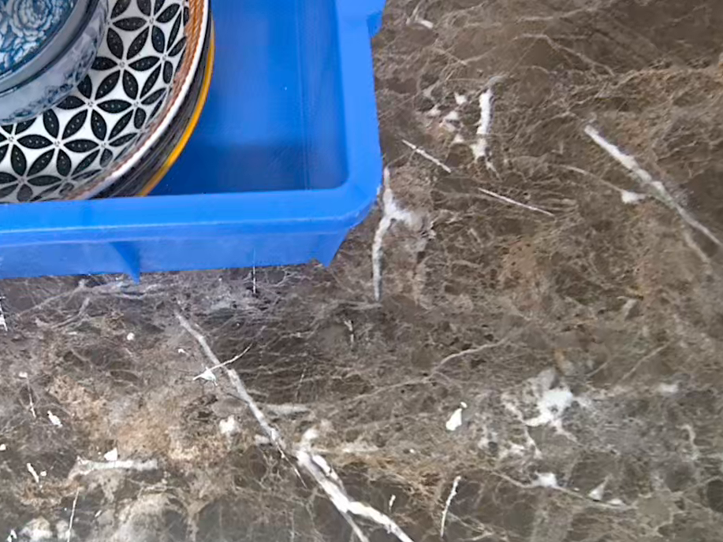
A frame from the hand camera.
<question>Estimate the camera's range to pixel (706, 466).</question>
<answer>29.7 cm</answer>
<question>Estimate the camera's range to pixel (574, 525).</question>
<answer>27.8 cm</answer>
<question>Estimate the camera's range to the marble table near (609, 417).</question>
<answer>29.5 cm</answer>
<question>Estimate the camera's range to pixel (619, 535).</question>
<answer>28.1 cm</answer>
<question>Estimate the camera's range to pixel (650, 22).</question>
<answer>36.0 cm</answer>
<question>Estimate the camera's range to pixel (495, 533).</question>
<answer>27.0 cm</answer>
